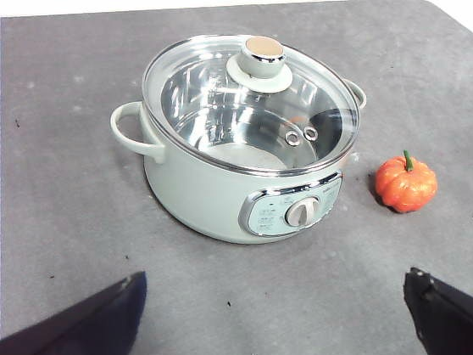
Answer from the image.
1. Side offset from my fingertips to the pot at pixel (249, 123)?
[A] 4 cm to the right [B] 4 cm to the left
[B]
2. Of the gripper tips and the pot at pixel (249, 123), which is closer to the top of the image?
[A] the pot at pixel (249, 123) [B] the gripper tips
[A]
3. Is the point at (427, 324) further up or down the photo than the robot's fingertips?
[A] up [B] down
[B]
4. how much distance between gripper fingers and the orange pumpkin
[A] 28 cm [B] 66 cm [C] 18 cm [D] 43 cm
[D]
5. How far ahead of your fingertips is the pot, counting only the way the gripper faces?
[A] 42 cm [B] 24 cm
[A]
